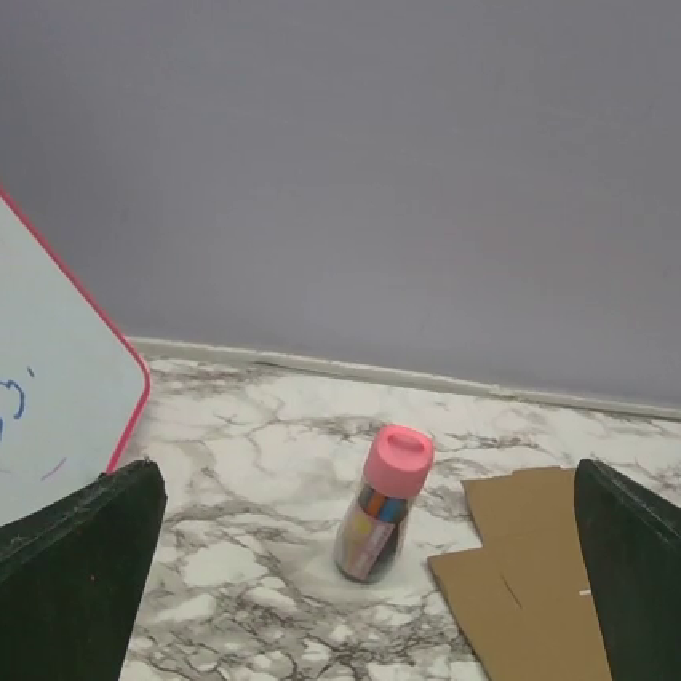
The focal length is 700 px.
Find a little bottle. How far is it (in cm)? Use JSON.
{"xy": [400, 456], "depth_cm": 45.6}
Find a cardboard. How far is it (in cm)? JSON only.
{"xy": [513, 584], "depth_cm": 55.5}
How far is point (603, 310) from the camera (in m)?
0.771
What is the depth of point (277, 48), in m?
0.557
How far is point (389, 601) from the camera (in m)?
0.510
